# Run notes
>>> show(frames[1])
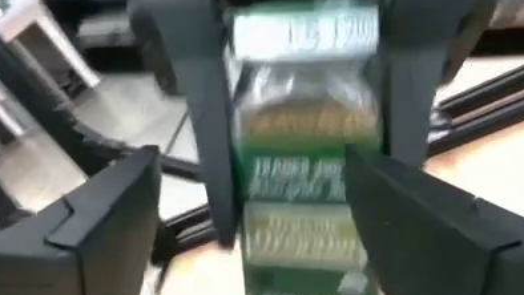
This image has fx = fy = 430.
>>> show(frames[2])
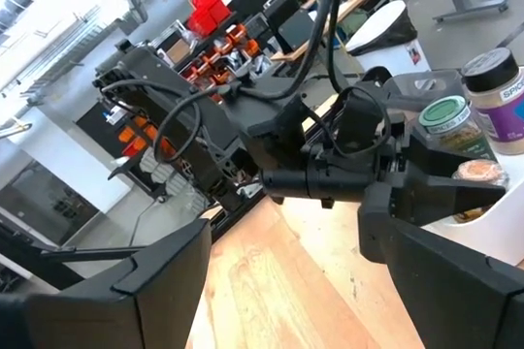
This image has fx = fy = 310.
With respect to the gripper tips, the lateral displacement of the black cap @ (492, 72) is 21.1 cm to the right.
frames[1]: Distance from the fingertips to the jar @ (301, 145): 1.8 cm.
